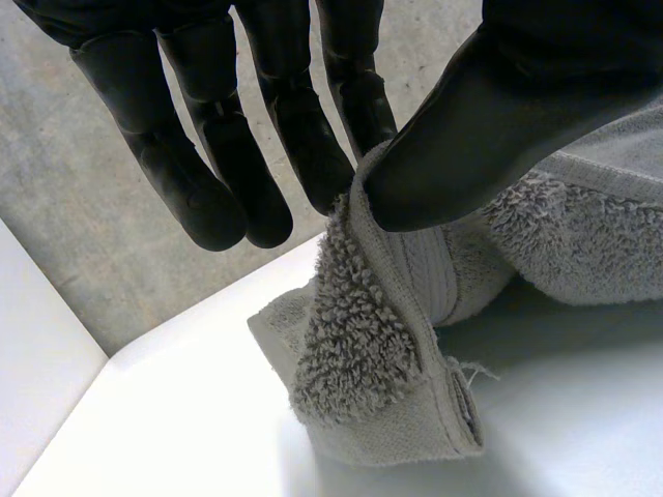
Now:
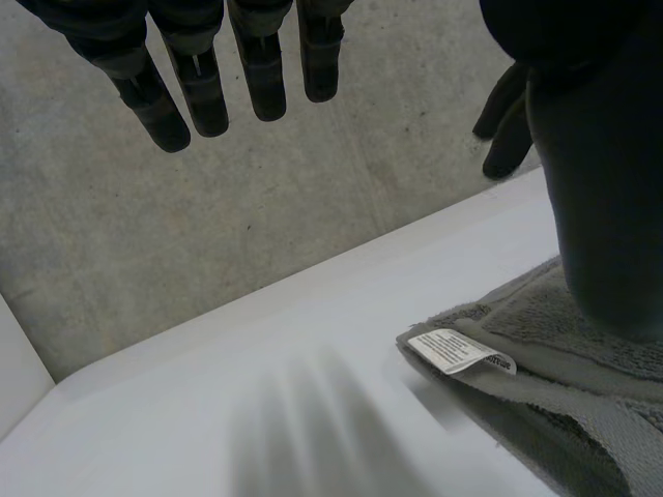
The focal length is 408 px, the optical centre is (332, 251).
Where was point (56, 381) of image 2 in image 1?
[109, 355]
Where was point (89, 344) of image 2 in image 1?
[133, 320]
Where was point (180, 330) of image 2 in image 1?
[214, 299]
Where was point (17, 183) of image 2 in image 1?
[48, 179]
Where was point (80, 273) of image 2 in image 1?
[116, 257]
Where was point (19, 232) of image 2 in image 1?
[56, 224]
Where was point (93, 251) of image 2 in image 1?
[125, 234]
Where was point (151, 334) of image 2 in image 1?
[187, 306]
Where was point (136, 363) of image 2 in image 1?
[178, 331]
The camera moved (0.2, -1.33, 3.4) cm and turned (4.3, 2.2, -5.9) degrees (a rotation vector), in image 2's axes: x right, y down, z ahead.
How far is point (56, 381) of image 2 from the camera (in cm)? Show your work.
In image 1: (109, 355)
Lens distortion: small
Corrected for the turn = (109, 355) rotated by (-4.3, -2.2, 5.9) degrees = (72, 365)
Parallax in x = 72 − 56 = 16 px
Pixels from centre = 72 − 332 = -260 px
Depth = (focal length × move right − pixels from centre × move ahead) ÷ parallax = (408 × 0.2 − (-260) × 3.4) ÷ 16 = (81.6 − (-884)) ÷ 16 = 965.6 ÷ 16 = 60.4 cm
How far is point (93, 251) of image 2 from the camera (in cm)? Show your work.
In image 1: (125, 234)
Lens distortion: small
Corrected for the turn = (125, 234) rotated by (-4.3, -2.2, 5.9) degrees = (107, 242)
Parallax in x = 107 − 93 = 14 px
Pixels from centre = 107 − 332 = -225 px
Depth = (focal length × move right − pixels from centre × move ahead) ÷ parallax = (408 × 0.2 − (-225) × 3.4) ÷ 14 = (81.6 − (-765)) ÷ 14 = 846.6 ÷ 14 = 60.5 cm
